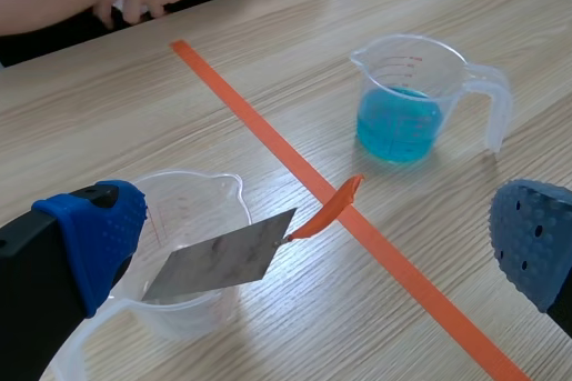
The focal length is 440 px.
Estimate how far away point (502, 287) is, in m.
0.330
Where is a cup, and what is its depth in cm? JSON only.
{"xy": [417, 77], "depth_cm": 41.6}
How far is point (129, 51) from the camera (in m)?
0.510
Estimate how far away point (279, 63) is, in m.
0.503
